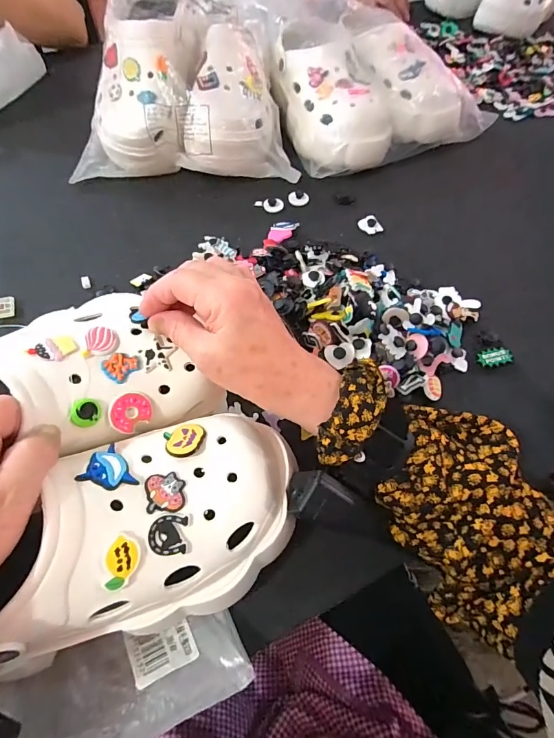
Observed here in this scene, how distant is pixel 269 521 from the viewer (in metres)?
0.258

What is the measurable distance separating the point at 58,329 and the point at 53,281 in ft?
0.640

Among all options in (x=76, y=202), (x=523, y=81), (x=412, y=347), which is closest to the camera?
(x=412, y=347)

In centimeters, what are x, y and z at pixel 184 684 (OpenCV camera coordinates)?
(-5.7, 19.5, 24.3)

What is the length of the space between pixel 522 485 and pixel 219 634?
22.6 cm

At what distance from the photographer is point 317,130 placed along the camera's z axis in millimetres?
536

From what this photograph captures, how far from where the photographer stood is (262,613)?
27.3 cm

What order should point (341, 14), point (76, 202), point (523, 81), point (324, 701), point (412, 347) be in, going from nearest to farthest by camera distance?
point (412, 347)
point (324, 701)
point (76, 202)
point (341, 14)
point (523, 81)

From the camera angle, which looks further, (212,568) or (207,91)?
(207,91)

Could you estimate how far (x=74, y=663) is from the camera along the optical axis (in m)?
0.254

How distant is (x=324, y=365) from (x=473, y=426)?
0.120 m

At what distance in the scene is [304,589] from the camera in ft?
0.923

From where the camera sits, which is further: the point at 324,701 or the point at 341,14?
the point at 341,14

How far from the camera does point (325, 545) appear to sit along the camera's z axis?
0.289 m

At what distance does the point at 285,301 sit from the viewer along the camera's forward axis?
39.9 centimetres

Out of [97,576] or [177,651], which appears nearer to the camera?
[97,576]

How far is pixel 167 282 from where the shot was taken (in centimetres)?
25.4

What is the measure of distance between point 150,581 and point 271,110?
57.4cm

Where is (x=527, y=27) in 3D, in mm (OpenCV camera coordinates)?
(546, -743, 857)

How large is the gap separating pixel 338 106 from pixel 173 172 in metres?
0.237

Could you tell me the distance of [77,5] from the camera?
0.723 meters

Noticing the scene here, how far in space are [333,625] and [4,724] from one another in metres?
0.392

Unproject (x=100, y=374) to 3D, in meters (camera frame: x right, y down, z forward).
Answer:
(-0.120, 0.004, 0.267)
